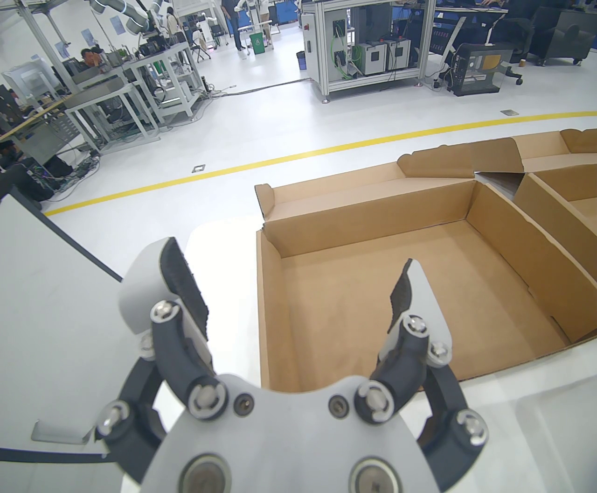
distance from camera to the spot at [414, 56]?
Approximately 8.2 feet.
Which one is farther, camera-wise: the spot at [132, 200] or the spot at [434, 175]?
Looks like the spot at [132, 200].
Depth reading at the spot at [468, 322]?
Its depth is about 0.8 feet.
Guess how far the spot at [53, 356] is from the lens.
Roughly 1.2 feet.
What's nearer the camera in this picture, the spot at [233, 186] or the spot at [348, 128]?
The spot at [233, 186] is nearer the lens.
